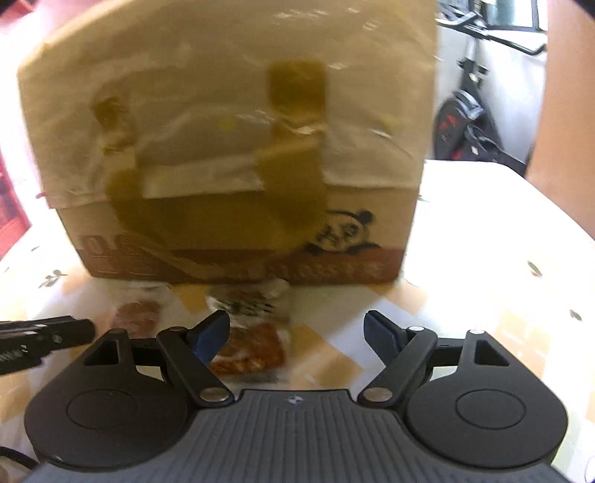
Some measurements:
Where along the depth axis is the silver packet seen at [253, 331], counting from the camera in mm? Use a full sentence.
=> The camera depth at the silver packet seen at [253, 331] is 177 mm.
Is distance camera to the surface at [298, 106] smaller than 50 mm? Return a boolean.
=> False
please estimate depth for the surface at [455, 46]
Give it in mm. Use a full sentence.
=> Judging by eye, the surface at [455, 46] is 1083 mm from the camera.
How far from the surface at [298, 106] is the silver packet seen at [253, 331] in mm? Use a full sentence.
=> A straight line from the silver packet seen at [253, 331] to the surface at [298, 106] would be 139 mm long.
